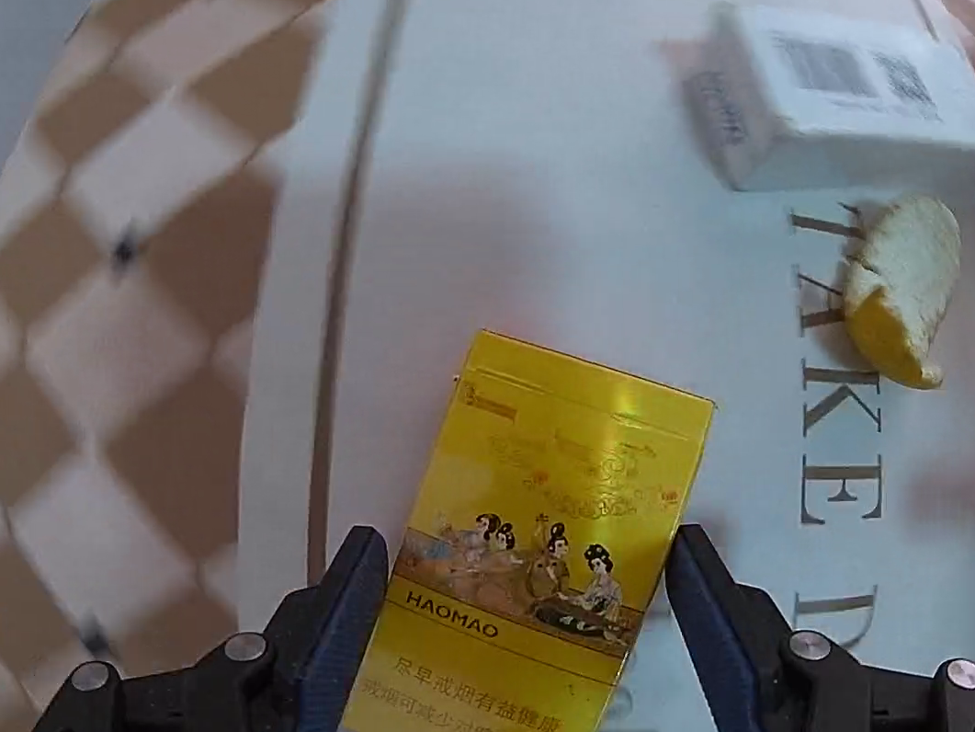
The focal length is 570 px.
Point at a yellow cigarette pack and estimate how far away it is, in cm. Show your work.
Position in the image: (558, 479)
Opposite edges: (407, 528), (644, 610)
Span in the image = √((644 - 407)² + (610 - 528)²) = 251 px
Physical span ≈ 5.0 cm
Depth = focal length · physical span / span in the image = 570 · 5.0 / 251 = 11.4 cm
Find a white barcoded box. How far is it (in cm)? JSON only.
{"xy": [803, 101], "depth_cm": 11.3}
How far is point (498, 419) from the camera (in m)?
0.114
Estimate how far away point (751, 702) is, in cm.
6.4
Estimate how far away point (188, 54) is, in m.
0.149
